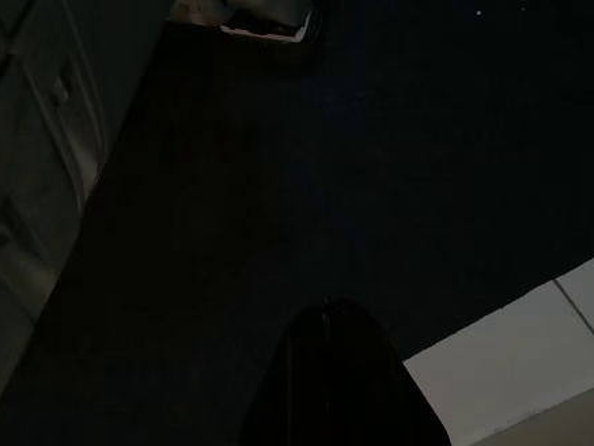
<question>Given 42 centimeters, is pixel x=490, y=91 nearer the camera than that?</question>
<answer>Nope.</answer>
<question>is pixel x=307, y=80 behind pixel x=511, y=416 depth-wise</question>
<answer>Nope.</answer>
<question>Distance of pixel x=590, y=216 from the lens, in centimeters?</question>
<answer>The camera sees pixel x=590, y=216 at a depth of 57.2 centimeters.</answer>
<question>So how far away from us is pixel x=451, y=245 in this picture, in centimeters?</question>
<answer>Relative to the camera, pixel x=451, y=245 sits at a depth of 60.5 centimeters.</answer>
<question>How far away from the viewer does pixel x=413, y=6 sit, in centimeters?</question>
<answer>Pixel x=413, y=6 has a depth from the camera of 52.1 centimeters.</answer>
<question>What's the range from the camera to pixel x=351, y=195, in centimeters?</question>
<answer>Measured from the camera, pixel x=351, y=195 is 59.9 centimeters away.</answer>
